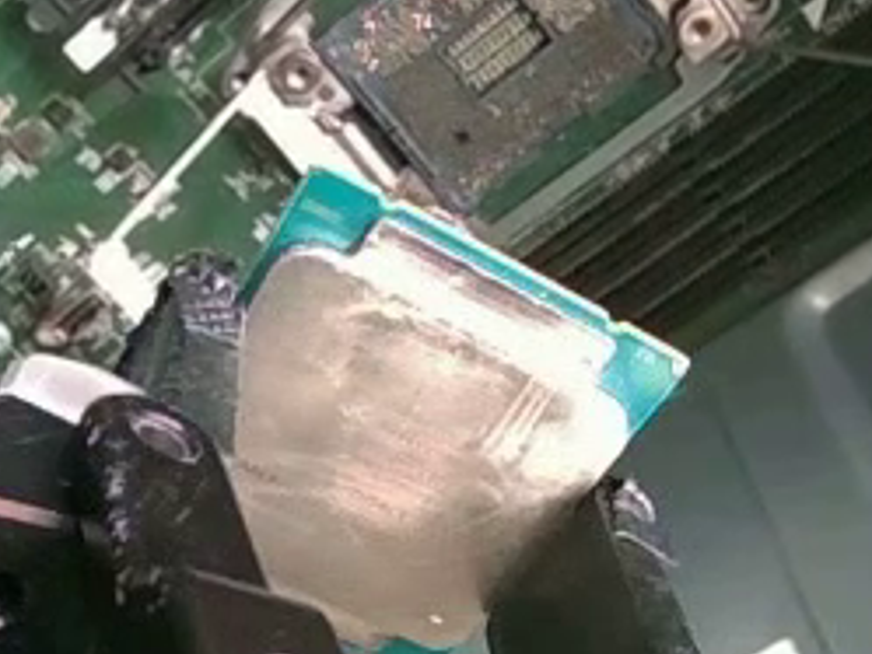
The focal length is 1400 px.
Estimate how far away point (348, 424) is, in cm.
14.2
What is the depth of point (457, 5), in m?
0.287
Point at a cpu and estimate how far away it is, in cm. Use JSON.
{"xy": [418, 456], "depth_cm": 14.4}
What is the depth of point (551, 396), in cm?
14.1
